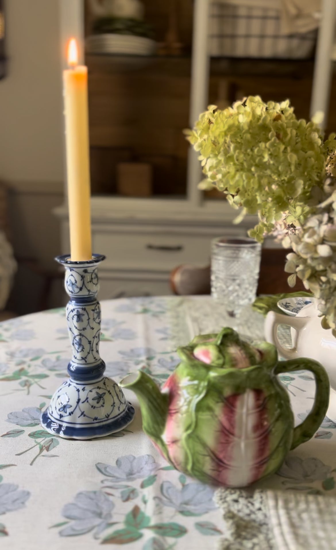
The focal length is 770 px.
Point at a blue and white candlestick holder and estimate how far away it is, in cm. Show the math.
Pixel: (86, 364)
Edges: (81, 262), (89, 437)
Span in the image = √((89 - 81)² + (437 - 262)²) = 175 px
Physical span ≈ 19.6 cm
Distance from the camera = focal length · physical span / span in the image = 770 · 19.6 / 175 = 86.2 cm
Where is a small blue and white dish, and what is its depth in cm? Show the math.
Pixel: (293, 304)
Edges: (278, 308), (312, 300)
Span in the image = √((312 - 278)² + (308 - 300)²) = 35 px
Physical span ≈ 4.3 cm
Distance from the camera = focal length · physical span / span in the image = 770 · 4.3 / 35 = 94.6 cm
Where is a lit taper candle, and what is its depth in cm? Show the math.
Pixel: (78, 156)
Edges: (73, 38), (81, 259)
Span in the image = √((81 - 73)² + (259 - 38)²) = 221 px
Physical span ≈ 23.8 cm
Distance from the camera = focal length · physical span / span in the image = 770 · 23.8 / 221 = 82.9 cm
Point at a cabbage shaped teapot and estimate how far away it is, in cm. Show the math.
Pixel: (227, 410)
Edges: (142, 412), (326, 407)
Span in the image = √((326 - 142)² + (412 - 407)²) = 184 px
Physical span ≈ 17.9 cm
Distance from the camera = focal length · physical span / span in the image = 770 · 17.9 / 184 = 74.9 cm
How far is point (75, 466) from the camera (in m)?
0.806
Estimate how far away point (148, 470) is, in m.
0.806
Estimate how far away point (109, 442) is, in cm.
84.8
